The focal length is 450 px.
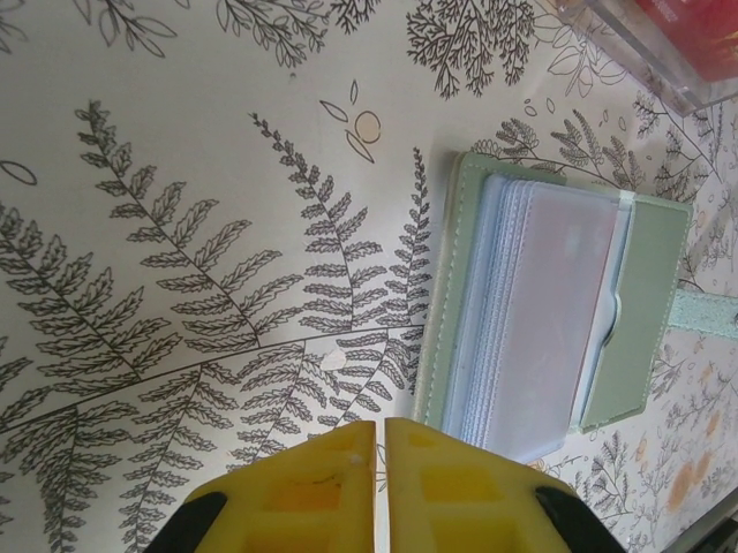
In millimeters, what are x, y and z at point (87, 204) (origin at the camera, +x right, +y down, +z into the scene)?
(-49, -13, 77)

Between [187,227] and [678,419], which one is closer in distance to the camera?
[187,227]

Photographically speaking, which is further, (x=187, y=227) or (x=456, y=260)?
(x=456, y=260)

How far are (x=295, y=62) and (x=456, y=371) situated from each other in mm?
92

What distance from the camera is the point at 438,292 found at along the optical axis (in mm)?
124

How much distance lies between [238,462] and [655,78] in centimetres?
20.3

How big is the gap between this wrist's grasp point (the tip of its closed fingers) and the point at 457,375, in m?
0.045

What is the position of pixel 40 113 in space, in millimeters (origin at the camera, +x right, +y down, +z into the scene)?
(-53, -26, 70)

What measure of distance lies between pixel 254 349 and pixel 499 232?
0.073 meters

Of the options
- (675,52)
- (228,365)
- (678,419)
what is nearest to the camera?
(228,365)

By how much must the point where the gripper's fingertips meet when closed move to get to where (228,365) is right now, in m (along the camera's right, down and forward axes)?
(-0.033, -0.015, 0.005)

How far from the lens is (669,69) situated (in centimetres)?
18.0

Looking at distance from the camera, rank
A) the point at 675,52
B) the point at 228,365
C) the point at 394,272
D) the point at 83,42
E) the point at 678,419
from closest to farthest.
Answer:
1. the point at 83,42
2. the point at 228,365
3. the point at 394,272
4. the point at 675,52
5. the point at 678,419

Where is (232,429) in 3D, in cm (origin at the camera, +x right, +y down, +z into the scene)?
(-3.2, 3.5, 10.2)

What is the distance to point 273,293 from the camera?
0.101 metres

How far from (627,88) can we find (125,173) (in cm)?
17.4

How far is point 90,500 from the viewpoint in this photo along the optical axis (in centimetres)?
8.8

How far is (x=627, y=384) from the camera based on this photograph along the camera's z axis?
0.683 ft

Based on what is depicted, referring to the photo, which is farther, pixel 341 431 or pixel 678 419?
pixel 678 419

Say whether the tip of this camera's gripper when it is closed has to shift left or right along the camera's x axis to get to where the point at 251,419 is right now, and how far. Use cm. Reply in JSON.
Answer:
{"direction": "left", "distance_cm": 3.0}

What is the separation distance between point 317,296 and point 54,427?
0.188 feet

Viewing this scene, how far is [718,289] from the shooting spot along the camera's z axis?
281 mm

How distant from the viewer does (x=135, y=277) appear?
0.084 meters

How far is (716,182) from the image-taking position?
0.786ft

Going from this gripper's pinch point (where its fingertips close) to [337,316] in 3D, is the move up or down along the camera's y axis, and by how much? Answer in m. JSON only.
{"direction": "up", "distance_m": 0.025}

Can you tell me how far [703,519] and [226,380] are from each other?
47.2 centimetres

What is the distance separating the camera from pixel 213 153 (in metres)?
0.087
